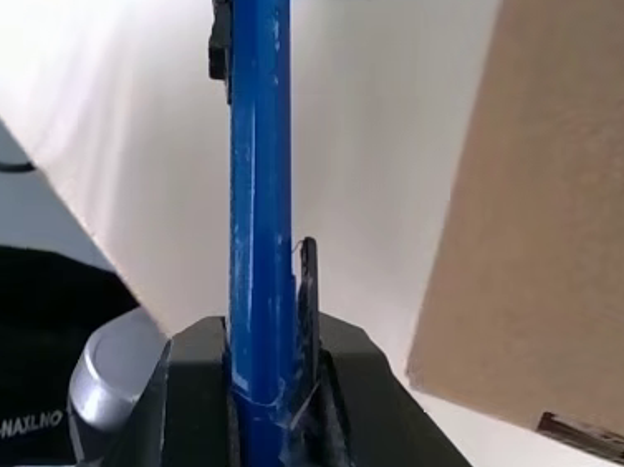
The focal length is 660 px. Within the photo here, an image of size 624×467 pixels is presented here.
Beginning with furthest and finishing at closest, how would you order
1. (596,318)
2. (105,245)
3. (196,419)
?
(105,245) → (596,318) → (196,419)

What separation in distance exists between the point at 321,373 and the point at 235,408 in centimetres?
1.1

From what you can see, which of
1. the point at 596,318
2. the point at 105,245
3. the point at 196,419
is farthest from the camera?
the point at 105,245

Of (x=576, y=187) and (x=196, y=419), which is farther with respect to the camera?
(x=576, y=187)

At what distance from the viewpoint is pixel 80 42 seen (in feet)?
1.076

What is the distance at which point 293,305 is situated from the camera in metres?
0.075

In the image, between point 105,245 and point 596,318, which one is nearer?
point 596,318

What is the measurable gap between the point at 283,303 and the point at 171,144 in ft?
0.743

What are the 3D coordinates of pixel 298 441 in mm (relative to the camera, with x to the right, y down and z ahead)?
(-1, 23, 71)

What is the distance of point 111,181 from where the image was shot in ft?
1.007

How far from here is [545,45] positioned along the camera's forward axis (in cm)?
13.6

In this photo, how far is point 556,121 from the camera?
131 mm

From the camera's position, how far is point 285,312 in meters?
0.073

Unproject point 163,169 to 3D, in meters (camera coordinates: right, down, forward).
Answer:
(-0.067, -0.029, 0.289)

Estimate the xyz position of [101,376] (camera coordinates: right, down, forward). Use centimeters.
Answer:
(-13.7, 9.3, 41.0)

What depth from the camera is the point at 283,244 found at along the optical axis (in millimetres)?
76

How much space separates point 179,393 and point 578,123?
96 mm

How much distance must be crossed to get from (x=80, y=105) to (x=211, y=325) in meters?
0.274

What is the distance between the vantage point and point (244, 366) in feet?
0.235

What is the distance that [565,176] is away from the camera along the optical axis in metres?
0.127

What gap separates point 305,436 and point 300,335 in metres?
0.011
